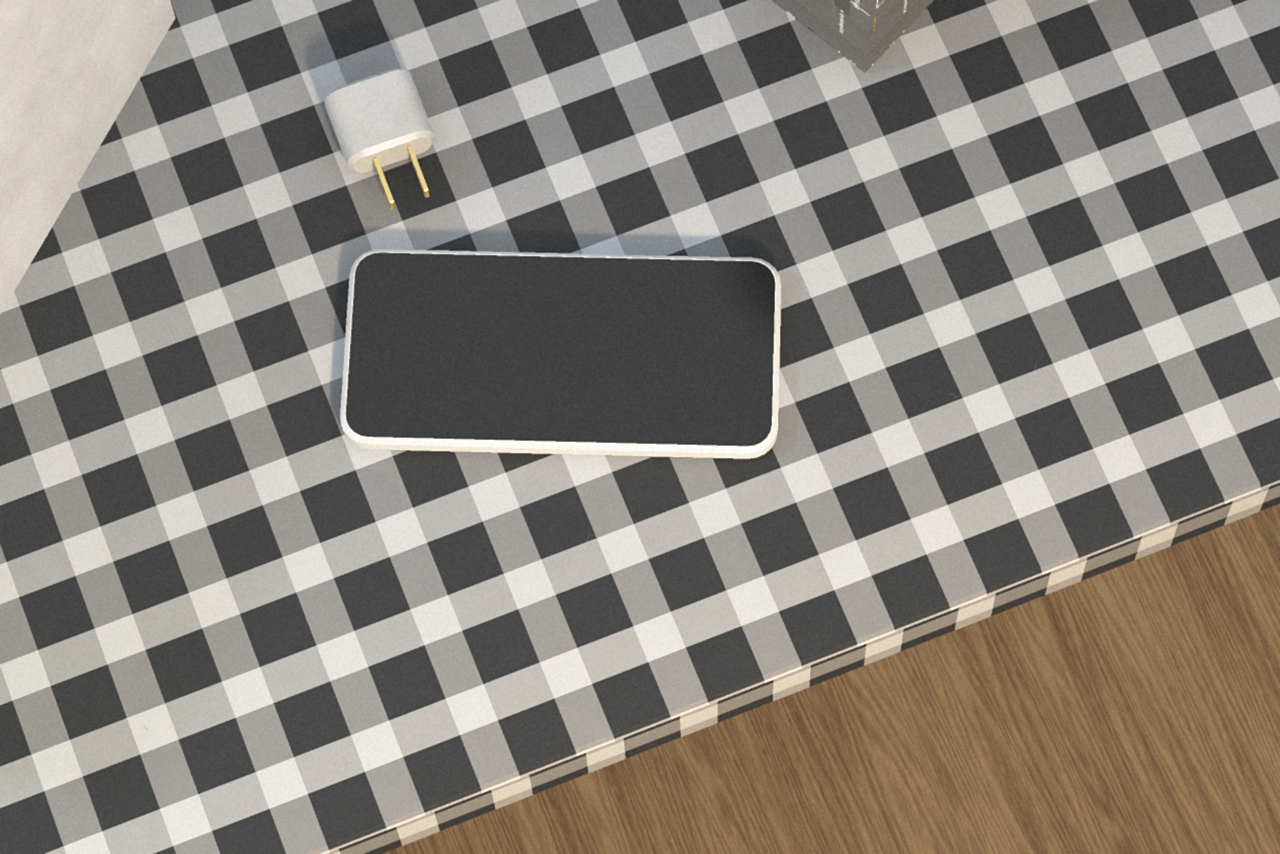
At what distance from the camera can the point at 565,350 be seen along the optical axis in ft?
4.238

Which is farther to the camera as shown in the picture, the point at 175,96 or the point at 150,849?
the point at 175,96

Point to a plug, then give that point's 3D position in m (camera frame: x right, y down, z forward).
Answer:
(380,123), at (-0.090, -0.106, 1.314)

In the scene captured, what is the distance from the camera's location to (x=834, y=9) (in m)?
1.310

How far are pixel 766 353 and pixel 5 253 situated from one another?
0.263 meters

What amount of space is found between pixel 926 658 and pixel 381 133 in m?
0.835

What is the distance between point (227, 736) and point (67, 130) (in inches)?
8.55

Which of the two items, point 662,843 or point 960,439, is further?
point 662,843

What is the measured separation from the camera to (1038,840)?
6.691 ft

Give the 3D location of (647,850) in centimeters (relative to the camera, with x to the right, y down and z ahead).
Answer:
(0.4, 22.9, 204.2)

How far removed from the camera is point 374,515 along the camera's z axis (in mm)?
1281

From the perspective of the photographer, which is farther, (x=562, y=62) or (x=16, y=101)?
(x=562, y=62)

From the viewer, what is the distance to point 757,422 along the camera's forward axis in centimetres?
128.1

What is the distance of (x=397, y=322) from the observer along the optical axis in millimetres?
1297

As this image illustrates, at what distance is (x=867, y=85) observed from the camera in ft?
4.375

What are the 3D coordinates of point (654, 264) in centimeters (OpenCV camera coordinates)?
(0.5, -5.6, 130.2)

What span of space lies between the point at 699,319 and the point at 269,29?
0.632 ft

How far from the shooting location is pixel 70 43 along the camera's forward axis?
1264mm
